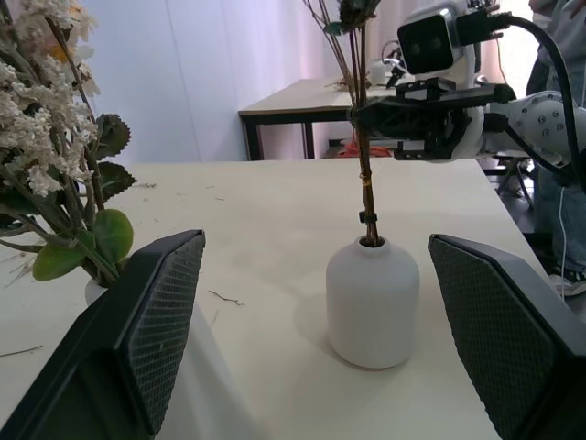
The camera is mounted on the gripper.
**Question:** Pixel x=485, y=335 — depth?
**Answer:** 7.5 cm.

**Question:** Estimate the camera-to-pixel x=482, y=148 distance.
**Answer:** 31.1 cm.

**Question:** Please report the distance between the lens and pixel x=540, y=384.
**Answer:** 6.0 cm.

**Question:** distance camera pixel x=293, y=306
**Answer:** 35.6 cm.

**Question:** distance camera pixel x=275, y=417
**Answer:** 24.5 cm.

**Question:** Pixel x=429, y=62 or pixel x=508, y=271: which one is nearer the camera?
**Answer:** Pixel x=508, y=271.

